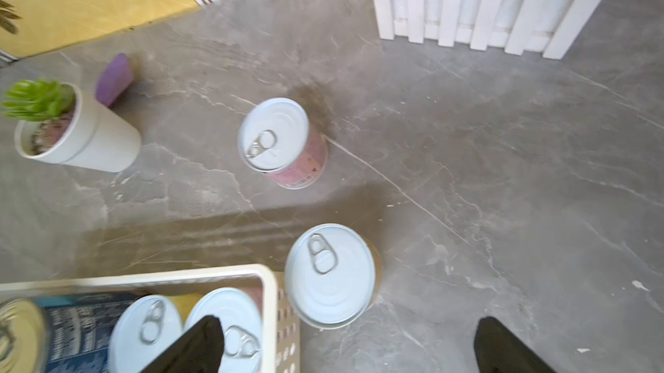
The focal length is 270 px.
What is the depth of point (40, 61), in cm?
51.3
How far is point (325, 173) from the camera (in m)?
0.317
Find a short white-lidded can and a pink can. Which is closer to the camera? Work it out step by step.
Short white-lidded can: pixel (334, 262), depth ≈ 22.4 cm
Pink can: pixel (283, 147), depth ≈ 26.9 cm
Depths: 22.4 < 26.9
Closer: short white-lidded can
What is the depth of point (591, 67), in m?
0.284
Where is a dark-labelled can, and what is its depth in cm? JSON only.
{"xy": [36, 361], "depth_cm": 20.3}
